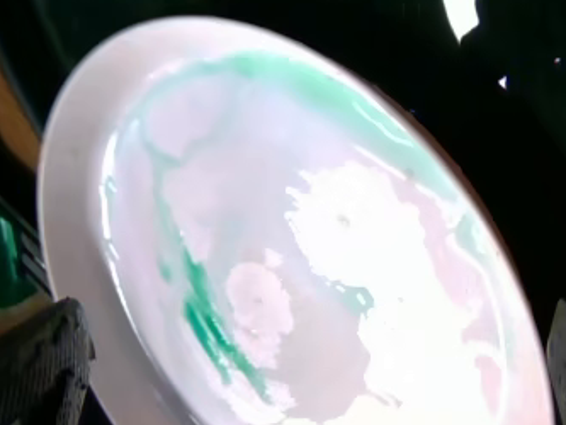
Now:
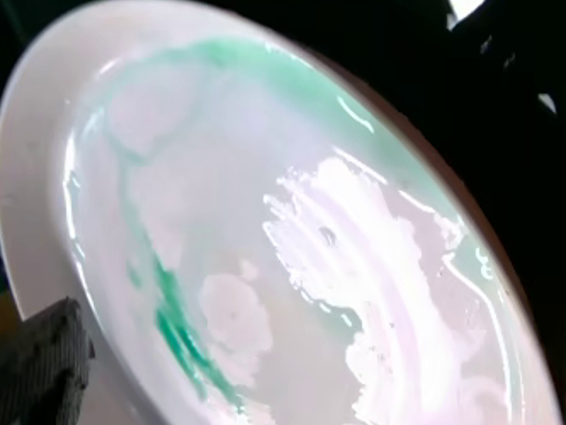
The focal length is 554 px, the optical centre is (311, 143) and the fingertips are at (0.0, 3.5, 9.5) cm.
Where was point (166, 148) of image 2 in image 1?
[199, 151]
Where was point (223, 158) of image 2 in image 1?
[249, 155]
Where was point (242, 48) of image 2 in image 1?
[268, 60]
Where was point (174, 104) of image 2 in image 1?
[206, 112]
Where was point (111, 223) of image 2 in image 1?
[144, 222]
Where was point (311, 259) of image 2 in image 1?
[328, 244]
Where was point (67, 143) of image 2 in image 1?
[106, 150]
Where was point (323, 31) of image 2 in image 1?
[338, 48]
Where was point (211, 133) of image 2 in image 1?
[240, 136]
